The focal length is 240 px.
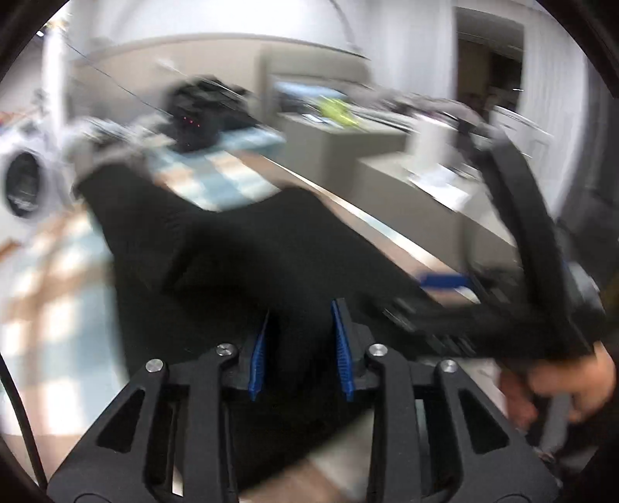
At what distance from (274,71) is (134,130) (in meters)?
1.974

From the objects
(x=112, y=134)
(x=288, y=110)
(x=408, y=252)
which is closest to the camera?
(x=408, y=252)

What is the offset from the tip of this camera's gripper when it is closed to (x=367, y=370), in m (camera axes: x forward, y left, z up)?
(-0.060, -0.022, -0.007)

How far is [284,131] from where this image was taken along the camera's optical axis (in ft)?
3.095

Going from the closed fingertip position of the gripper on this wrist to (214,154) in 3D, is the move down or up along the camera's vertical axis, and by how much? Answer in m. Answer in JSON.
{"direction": "up", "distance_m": 0.310}

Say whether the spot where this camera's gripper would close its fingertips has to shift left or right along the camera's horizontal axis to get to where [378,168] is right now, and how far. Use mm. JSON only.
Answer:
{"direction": "right", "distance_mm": 158}

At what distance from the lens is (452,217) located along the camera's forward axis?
1.199 ft

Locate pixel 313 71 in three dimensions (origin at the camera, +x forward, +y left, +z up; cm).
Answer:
(264.7, -13.6, 237.8)

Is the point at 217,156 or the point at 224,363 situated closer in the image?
the point at 224,363

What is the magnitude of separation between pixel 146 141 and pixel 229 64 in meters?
1.707

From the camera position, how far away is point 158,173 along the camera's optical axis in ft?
1.775

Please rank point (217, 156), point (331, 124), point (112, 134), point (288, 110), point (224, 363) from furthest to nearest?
point (288, 110) > point (112, 134) > point (331, 124) > point (217, 156) > point (224, 363)

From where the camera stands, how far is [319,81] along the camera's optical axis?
2.755m

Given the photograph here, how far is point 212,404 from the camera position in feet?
0.167

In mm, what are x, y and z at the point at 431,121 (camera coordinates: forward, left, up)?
(415, -276, 268)

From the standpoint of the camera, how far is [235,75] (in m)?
2.123

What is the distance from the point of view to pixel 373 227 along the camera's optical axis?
1.303ft

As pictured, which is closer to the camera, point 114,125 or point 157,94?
point 114,125

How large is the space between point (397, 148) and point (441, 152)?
639 mm

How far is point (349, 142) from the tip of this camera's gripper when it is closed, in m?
0.771

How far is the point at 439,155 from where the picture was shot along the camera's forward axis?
1.424 feet

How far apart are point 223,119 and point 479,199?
1224 millimetres

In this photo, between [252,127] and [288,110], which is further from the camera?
[288,110]

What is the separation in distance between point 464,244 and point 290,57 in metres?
3.135

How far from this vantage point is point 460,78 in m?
2.360

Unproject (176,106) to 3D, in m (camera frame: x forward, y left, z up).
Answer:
(0.817, 0.561, 0.614)

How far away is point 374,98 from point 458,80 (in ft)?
6.147
